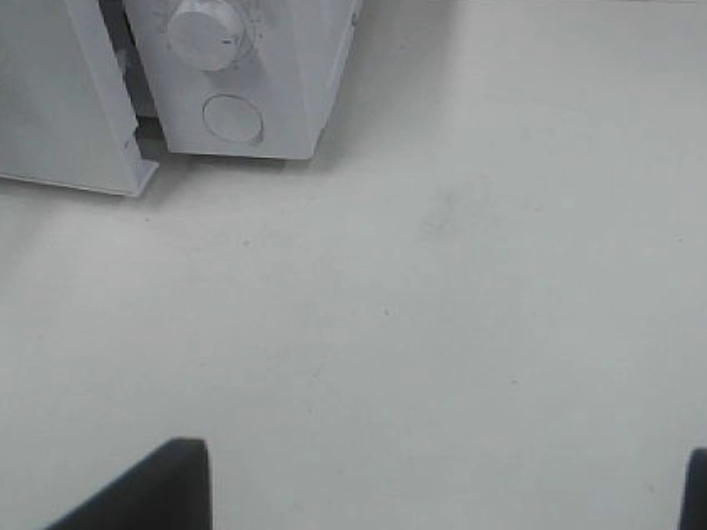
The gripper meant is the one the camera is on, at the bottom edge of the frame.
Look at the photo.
how far do the fingers have to go forward to get to the microwave at [69, 25]
Options: 29.6 in | 15.0 in
Answer:
15.0 in
Which way should the end effector shift to line up with the microwave at [69, 25], left or right?
Options: right | left
Answer:
left
Am I supposed to move up or down in my camera frame to point at the microwave at [69, 25]?
Options: down | up
Answer:
up
